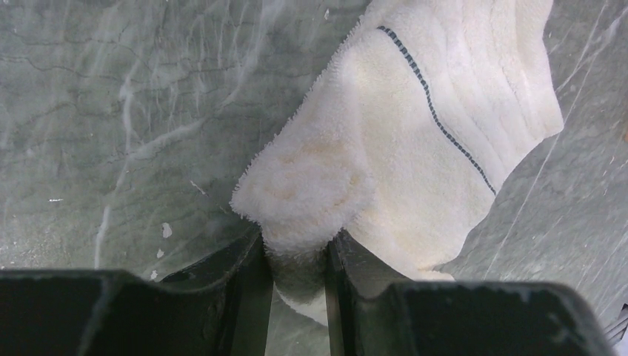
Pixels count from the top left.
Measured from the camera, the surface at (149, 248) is 13.3 centimetres away.
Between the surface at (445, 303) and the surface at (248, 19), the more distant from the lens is the surface at (248, 19).
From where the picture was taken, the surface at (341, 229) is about 12.4 centimetres away.
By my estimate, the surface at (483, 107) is 17.7 centimetres from the camera.
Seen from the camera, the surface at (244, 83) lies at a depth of 13.0 centimetres.
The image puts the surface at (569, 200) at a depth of 31.3 centimetres.
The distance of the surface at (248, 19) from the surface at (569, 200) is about 34.7 centimetres.
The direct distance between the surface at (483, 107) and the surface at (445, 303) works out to 17.5 centimetres.
